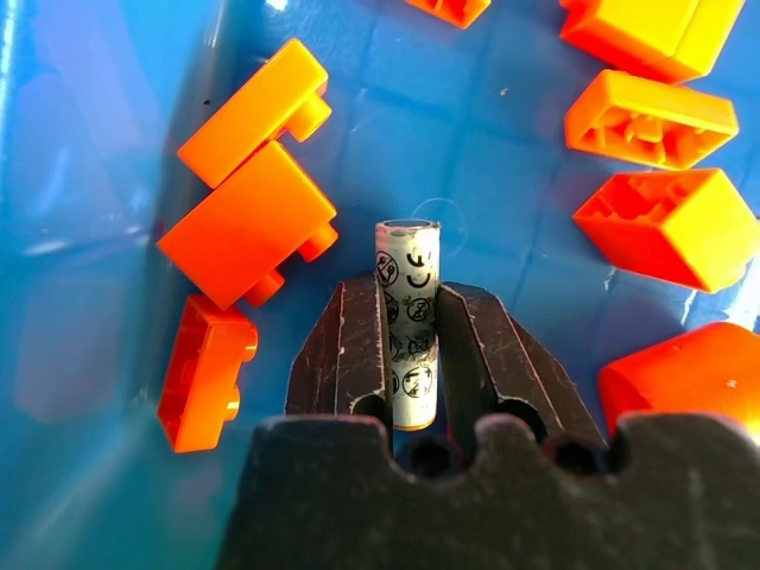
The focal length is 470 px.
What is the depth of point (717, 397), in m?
0.107
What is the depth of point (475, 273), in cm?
12.4
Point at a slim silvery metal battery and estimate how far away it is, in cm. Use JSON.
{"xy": [407, 244], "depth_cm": 10.9}
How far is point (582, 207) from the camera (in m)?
0.124
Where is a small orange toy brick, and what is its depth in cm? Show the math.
Position in the image: (217, 339)
Endpoints: (185, 451), (225, 310)
Size in pixels = √((225 − 185)² + (451 − 310)²) = 147 px
Actual size ≈ 3.5 cm
Distance from the camera = focal length × actual size / size in pixels = 470 × 3.5 / 147 = 11.2 cm
